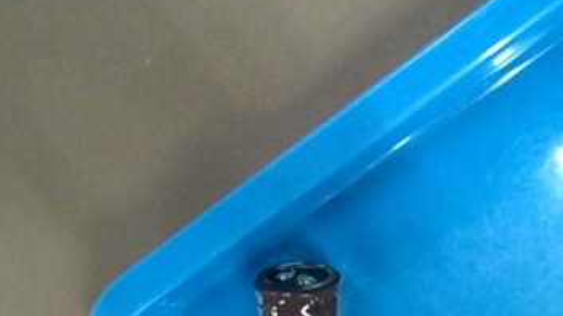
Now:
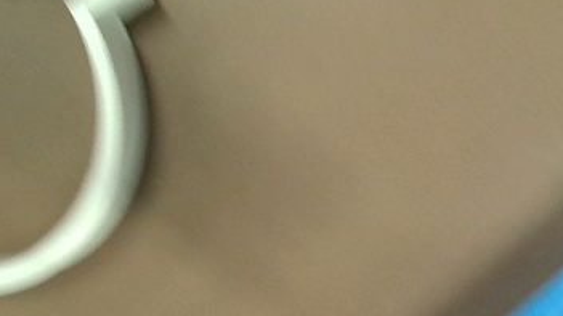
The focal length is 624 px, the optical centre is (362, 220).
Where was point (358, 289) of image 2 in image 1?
out of view
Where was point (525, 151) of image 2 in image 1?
out of view
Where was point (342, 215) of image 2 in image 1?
out of view
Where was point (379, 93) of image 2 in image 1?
out of view
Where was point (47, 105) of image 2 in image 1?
out of view
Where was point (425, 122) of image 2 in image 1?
out of view
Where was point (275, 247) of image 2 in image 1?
out of view
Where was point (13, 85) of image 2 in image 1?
out of view
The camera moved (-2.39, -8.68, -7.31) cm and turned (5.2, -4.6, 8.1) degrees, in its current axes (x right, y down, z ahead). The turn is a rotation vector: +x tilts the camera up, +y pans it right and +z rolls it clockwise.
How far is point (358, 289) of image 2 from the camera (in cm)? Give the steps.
Match in image 1: out of view, so can't triangulate
Depth ≈ 28.6 cm
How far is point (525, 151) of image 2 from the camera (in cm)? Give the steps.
Match in image 1: out of view, so can't triangulate
Depth ≈ 26.8 cm
